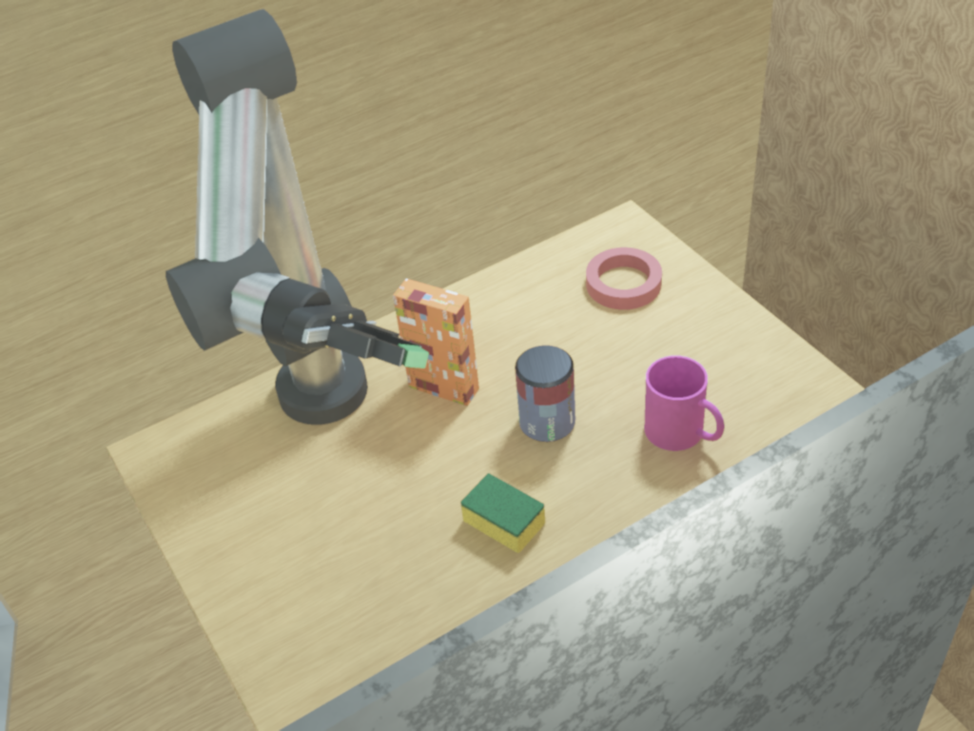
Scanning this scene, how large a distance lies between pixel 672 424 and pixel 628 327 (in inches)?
9.31

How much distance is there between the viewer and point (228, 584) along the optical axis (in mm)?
1411

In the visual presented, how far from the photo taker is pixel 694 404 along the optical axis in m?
1.448

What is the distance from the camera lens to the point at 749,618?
3.970 feet

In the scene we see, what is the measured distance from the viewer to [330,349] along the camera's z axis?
5.023 feet

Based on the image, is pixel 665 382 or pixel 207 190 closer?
pixel 207 190

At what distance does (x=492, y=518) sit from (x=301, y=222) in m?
0.416

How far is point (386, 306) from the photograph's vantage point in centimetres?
313.0

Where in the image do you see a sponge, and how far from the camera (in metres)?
(503,512), 1.408 metres

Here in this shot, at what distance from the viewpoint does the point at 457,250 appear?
10.717ft

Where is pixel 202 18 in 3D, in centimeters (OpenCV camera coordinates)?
(-102.9, -125.2, 428.3)

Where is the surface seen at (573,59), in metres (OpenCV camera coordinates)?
(0.284, -1.008, 3.907)

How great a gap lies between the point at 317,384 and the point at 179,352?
1.613 metres

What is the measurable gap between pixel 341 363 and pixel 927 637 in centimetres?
86.1

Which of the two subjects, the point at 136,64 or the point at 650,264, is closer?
the point at 650,264

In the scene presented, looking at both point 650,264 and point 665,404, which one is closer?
point 665,404

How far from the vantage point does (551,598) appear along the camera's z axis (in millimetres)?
960

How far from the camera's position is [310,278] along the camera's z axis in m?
1.447

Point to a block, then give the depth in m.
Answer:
(414, 356), 1.182 m
